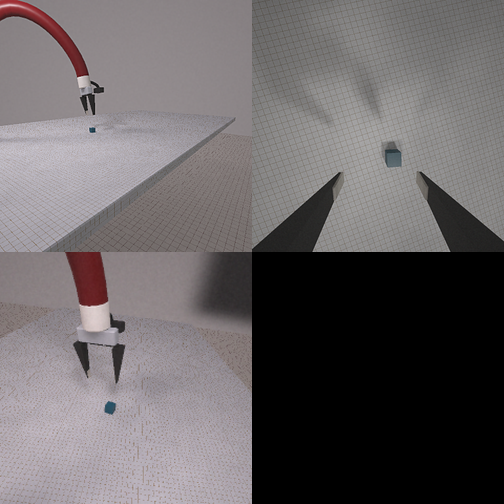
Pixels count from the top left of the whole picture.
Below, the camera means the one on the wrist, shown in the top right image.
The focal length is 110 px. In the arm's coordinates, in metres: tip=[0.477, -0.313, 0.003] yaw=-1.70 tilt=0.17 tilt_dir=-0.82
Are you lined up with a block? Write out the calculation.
Block: pixel (392, 158)
Spot straight below the gripper: (374, 153)
Gap right in the image ~ 0.026 m
Gap up in the image ~ -0.003 m
Image right, in the arm's axes = (cos(yaw), sin(yaw)) = (cos(-1.70), sin(-1.70)) = (-0.129, -0.992)
Image up, in the arm's axes = (-sin(yaw), cos(yaw)) = (0.992, -0.129)
Move = gap right * image right + gap up * image up = 0.026 * (-0.129, -0.992) + (-0.003) * (0.992, -0.129) = (-0.006, -0.025) m
Target = tip + move = (0.477, -0.313) + (-0.006, -0.025) = (0.471, -0.338) m
Distance to move = sqrt((-0.006)**2 + (-0.025)**2) = 0.026 m
Lined up (within 0.02 m)? 0.026 >= 0.02, so no
